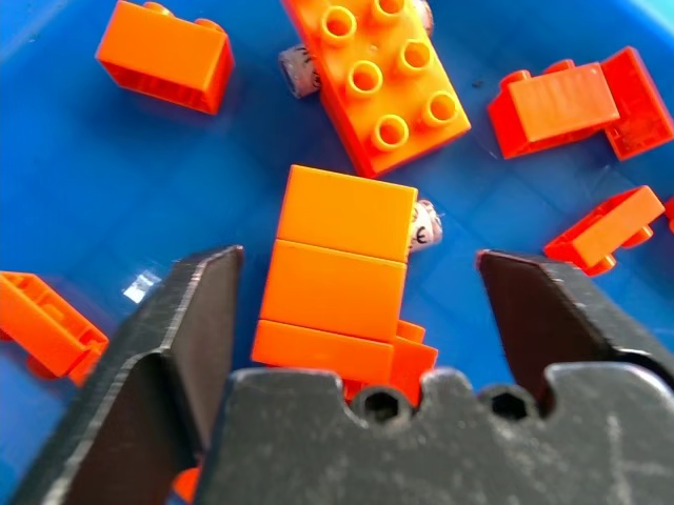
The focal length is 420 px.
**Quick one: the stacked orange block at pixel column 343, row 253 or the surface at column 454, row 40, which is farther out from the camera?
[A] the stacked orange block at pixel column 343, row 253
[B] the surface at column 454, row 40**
[B]

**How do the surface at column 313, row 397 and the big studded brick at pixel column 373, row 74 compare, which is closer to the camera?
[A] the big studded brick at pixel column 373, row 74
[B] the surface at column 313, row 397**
[B]

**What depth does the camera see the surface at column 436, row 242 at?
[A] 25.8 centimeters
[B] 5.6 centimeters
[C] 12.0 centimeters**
[C]

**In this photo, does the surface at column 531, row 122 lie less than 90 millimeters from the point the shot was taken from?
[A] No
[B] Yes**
[A]

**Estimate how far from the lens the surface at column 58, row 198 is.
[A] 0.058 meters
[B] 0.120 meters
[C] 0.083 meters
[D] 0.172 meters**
[B]

